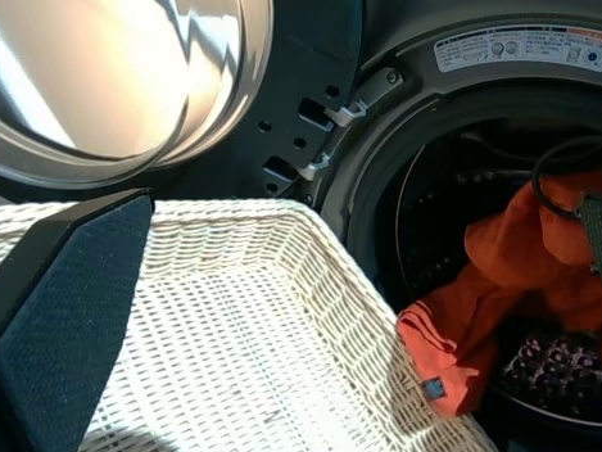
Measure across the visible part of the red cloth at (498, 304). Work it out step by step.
Actual size ~ 15.8 cm
Opposite edges: (404, 339), (589, 271)
Size in pixels = sqrt((589 - 404)**2 + (339 - 271)**2) = 197 px
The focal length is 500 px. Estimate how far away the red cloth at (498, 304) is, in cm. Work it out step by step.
Depth = focal length * actual size / size in pixels = 500 * 15.8 / 197 = 40.1 cm
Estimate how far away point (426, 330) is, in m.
0.42
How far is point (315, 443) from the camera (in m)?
0.36
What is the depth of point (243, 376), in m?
0.36
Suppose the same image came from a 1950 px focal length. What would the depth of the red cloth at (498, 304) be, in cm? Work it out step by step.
Depth = focal length * actual size / size in pixels = 1950 * 15.8 / 197 = 156.4 cm
